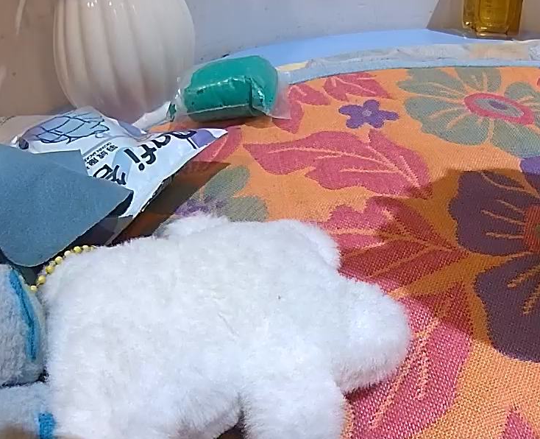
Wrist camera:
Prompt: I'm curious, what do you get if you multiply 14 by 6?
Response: It makes 84

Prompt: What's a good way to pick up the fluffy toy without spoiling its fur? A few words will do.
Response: Gently, with a soft grip

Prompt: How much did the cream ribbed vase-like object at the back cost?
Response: I can't tell its price from a photo.

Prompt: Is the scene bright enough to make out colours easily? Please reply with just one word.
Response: Yes

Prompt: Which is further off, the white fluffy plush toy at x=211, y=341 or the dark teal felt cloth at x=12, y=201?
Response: The dark teal felt cloth

